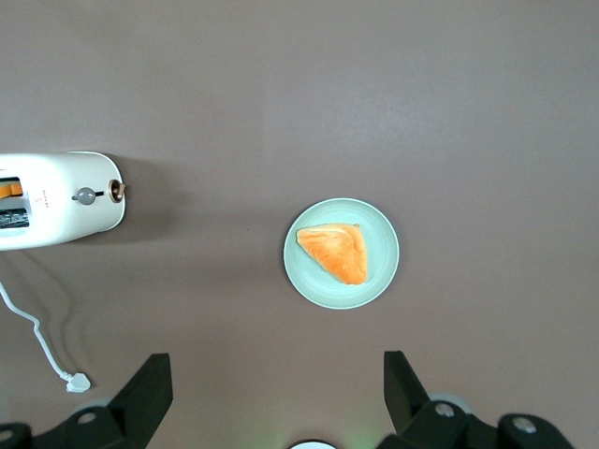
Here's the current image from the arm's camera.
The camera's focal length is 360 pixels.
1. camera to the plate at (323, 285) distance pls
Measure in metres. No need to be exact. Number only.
0.65
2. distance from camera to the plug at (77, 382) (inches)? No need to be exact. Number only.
27
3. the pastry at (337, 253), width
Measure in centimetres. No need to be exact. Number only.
10
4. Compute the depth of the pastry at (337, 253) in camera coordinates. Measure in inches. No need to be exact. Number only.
24
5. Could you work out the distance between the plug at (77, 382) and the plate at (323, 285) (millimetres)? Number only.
507
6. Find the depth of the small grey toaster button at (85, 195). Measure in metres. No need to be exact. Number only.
0.49
